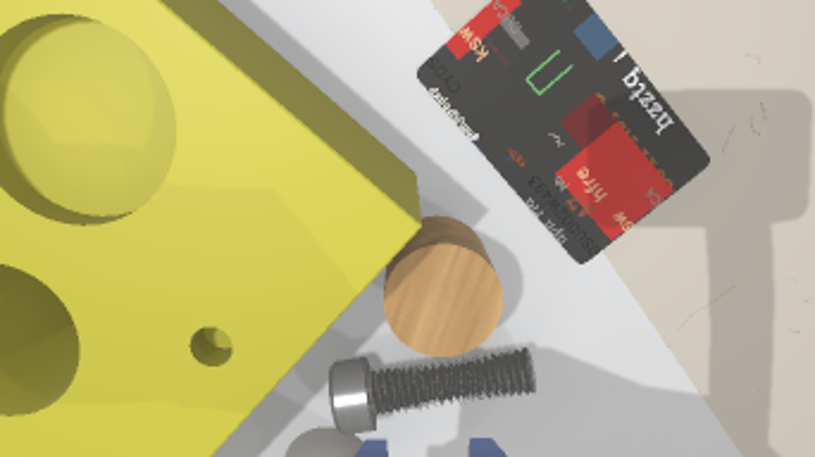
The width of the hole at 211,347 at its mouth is 1.0 cm.
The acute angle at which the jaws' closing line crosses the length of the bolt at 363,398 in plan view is 10 deg.
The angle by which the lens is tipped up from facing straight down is 14 deg.
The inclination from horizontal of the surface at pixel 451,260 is 1 deg.
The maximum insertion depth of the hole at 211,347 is 1.1 cm.
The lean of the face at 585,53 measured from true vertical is 90 deg.
